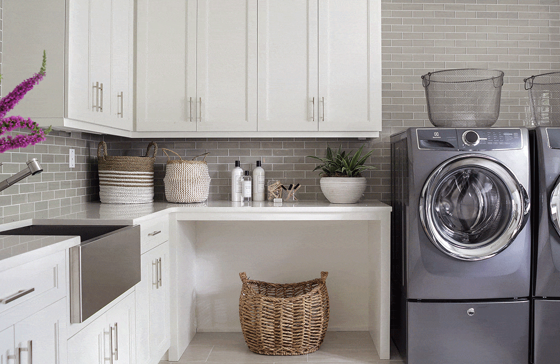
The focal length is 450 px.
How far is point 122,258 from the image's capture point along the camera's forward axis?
1.76 m

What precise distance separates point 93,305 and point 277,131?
5.27ft

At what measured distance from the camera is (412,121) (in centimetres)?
312

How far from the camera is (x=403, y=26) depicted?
310 centimetres

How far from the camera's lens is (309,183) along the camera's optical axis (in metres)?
3.13

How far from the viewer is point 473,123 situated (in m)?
2.58

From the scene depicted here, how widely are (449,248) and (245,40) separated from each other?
1.72 m

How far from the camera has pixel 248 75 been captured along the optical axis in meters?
2.79

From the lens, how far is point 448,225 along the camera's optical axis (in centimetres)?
242

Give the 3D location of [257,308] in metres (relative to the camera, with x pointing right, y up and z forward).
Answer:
(-0.13, -0.75, 2.67)

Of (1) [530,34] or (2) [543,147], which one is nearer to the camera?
(2) [543,147]

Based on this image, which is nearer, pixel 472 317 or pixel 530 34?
pixel 472 317

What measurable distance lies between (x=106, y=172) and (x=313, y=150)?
4.48ft

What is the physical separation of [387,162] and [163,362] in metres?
1.92

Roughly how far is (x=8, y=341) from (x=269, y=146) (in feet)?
7.12

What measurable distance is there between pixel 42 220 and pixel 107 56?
963mm

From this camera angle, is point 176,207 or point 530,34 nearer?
point 176,207

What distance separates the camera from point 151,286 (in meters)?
2.24

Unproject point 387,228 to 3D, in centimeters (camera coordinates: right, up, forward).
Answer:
(63, -27, 260)

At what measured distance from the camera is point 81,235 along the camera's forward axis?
1939 millimetres

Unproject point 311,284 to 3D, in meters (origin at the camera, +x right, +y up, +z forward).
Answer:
(0.21, -0.67, 2.94)
